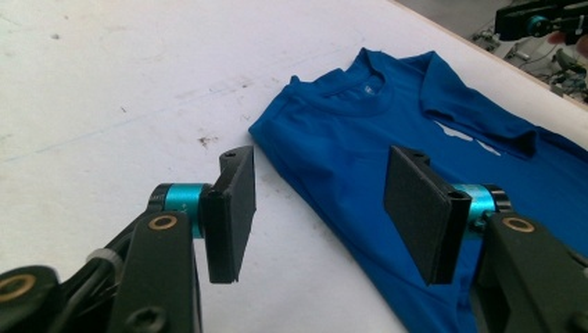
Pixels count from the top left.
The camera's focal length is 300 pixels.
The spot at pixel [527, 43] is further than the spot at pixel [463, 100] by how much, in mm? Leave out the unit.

2225

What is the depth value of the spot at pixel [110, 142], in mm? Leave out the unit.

182

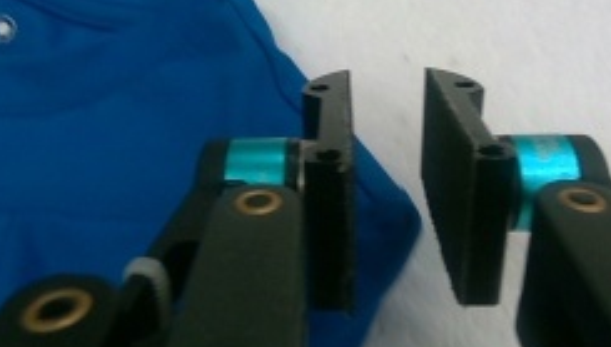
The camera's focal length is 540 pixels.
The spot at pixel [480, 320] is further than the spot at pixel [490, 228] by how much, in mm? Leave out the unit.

33

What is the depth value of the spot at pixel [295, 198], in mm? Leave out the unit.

72

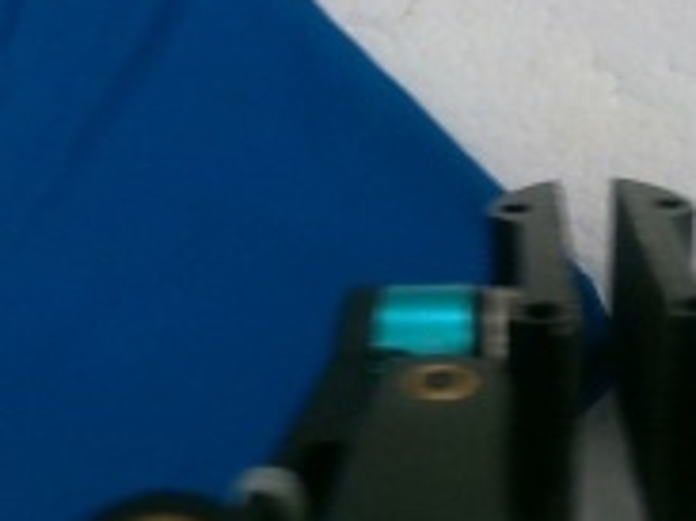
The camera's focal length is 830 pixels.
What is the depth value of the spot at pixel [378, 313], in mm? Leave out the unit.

86

